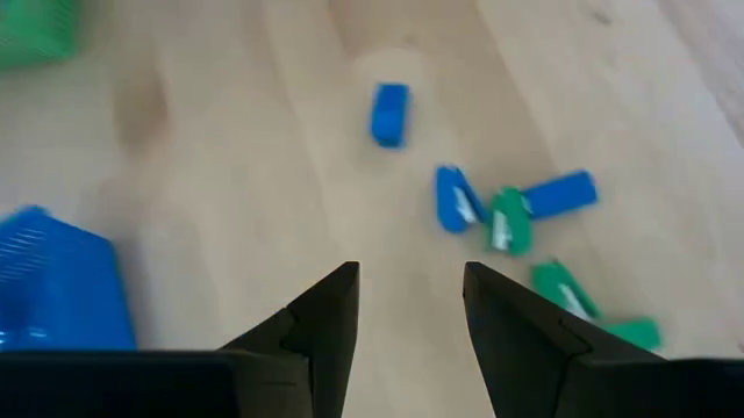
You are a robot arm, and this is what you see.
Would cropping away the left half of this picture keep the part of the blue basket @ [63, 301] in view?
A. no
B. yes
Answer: A
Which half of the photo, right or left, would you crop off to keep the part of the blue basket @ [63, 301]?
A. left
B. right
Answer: B
